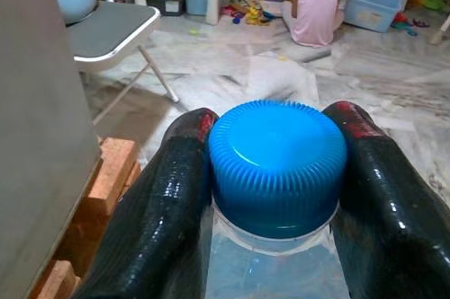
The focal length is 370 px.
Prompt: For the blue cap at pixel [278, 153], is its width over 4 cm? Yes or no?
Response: No

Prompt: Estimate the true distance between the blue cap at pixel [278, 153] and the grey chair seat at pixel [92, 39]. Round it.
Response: 107 cm

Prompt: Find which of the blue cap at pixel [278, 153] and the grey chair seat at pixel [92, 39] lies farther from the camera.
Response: The grey chair seat

